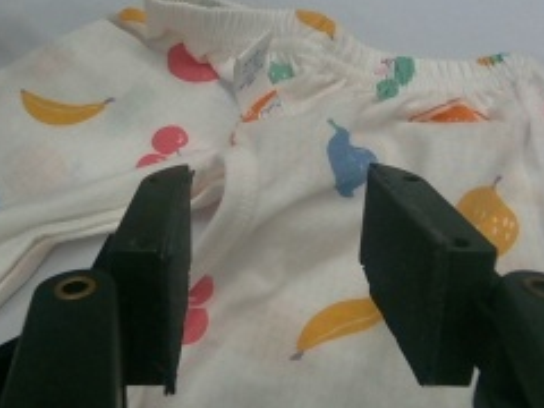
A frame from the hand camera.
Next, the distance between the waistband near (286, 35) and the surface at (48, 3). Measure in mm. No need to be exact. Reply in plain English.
Best guess: 147 mm.
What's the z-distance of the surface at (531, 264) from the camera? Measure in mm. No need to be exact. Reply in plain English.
The surface at (531, 264) sits about 175 mm away.
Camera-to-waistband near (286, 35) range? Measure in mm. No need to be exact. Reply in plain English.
223 mm.
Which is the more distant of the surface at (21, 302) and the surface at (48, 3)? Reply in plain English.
The surface at (48, 3) is further away.
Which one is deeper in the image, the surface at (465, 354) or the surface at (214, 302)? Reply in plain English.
The surface at (214, 302) is further.
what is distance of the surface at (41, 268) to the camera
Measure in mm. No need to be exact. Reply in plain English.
Around 180 mm.
